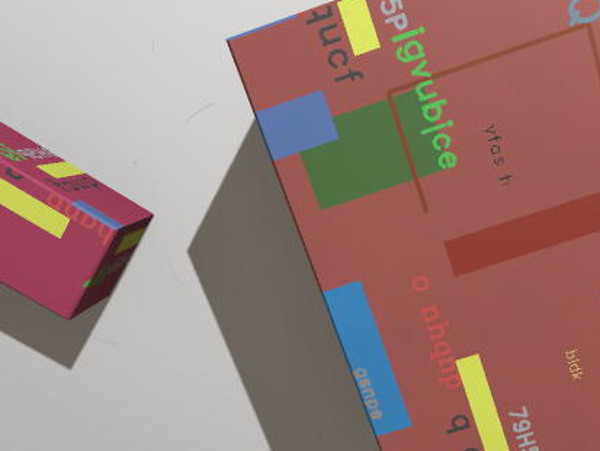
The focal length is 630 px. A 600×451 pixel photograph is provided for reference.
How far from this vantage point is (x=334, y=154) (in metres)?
0.159

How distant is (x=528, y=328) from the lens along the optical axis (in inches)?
6.23

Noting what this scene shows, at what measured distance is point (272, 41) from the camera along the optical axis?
157mm

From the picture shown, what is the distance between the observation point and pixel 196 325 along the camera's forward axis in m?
0.253

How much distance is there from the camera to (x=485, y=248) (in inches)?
6.17

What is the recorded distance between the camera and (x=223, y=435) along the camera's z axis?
25.9 centimetres

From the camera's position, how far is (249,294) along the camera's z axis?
24.7cm

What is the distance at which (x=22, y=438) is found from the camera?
0.895 ft

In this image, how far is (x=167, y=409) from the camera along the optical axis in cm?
26.1
